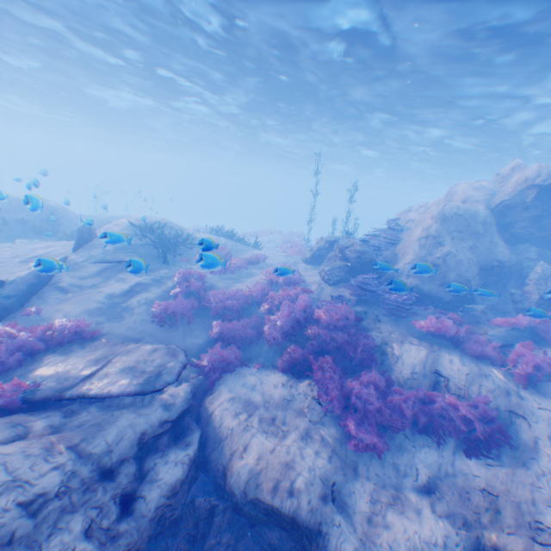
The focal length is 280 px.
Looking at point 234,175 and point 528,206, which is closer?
point 528,206

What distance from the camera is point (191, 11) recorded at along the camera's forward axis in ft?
40.3

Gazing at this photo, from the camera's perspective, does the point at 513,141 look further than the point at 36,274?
Yes

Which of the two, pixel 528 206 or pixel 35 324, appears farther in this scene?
pixel 528 206

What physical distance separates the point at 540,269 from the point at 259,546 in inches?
528

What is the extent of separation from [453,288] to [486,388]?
2.80 m

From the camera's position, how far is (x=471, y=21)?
10414 millimetres

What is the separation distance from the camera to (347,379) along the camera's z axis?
7.95 m

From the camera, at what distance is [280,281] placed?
41.6 feet

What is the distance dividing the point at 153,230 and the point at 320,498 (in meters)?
13.2

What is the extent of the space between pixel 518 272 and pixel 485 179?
29.3m

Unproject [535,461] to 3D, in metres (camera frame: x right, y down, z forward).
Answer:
(5.87, 4.22, 6.23)

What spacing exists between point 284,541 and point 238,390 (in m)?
3.43

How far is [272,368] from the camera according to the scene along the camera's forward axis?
9.09 meters

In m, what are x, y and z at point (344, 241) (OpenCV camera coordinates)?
(3.30, -1.62, 13.12)

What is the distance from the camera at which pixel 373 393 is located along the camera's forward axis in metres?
7.60

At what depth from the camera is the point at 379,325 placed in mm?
10055

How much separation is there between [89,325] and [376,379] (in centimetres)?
886

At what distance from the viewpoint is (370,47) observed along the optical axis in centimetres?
1282

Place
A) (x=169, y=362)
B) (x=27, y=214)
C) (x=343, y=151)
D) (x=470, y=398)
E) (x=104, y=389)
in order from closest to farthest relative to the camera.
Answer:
(x=104, y=389), (x=169, y=362), (x=470, y=398), (x=27, y=214), (x=343, y=151)

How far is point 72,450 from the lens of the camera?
5.05 metres

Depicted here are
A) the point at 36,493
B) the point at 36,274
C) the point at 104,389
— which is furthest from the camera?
the point at 36,274

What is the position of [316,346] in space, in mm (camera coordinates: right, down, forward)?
(1379, 2395, 9289)
